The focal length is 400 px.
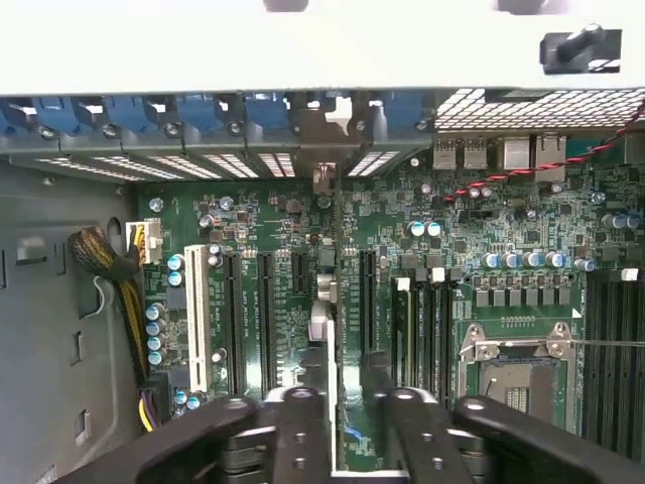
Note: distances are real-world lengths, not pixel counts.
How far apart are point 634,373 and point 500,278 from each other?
4.29 inches

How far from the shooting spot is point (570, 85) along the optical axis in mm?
93

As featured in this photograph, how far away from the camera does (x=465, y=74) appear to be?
0.295 feet

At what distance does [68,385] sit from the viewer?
177 mm

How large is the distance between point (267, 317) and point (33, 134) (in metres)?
0.152

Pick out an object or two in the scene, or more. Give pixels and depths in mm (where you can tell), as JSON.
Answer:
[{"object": "CPU socket", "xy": [519, 378], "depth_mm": 249}, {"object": "gpu", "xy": [323, 337]}]

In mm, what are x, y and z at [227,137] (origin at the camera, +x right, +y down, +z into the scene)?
(-31, -36, 130)

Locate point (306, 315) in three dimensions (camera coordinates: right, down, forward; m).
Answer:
(-0.009, 0.042, 0.243)

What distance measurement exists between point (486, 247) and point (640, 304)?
4.18 inches

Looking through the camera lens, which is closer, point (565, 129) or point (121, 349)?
point (565, 129)

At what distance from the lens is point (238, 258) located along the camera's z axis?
0.777 ft

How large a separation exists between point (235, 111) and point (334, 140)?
33 millimetres

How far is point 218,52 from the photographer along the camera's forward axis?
88 millimetres

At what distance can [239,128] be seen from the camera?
0.129 meters

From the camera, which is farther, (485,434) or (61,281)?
(61,281)

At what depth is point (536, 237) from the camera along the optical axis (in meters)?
0.245

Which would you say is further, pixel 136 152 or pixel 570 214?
pixel 570 214

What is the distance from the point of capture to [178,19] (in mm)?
86
